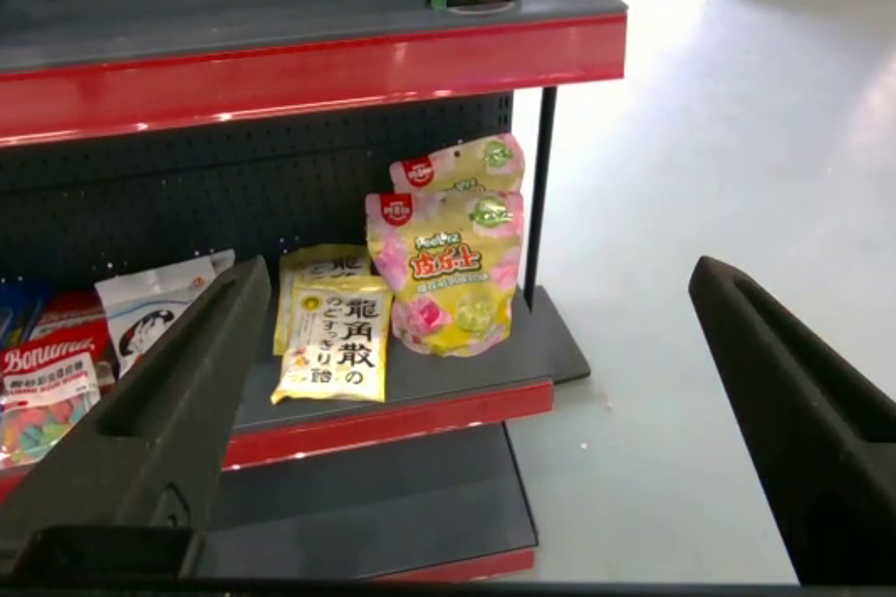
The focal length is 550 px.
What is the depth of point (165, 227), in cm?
75.1
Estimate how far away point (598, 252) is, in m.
1.604
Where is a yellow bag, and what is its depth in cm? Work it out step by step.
Location: (341, 306)
Opposite edges: (287, 337), (385, 345)
Span in pixels = √((385 - 287)² + (345 - 337)²) = 98 px
Real span ≈ 12.2 cm
Depth = focal length × real span / span in pixels = 550 × 12.2 / 98 = 68.5 cm
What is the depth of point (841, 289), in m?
1.551
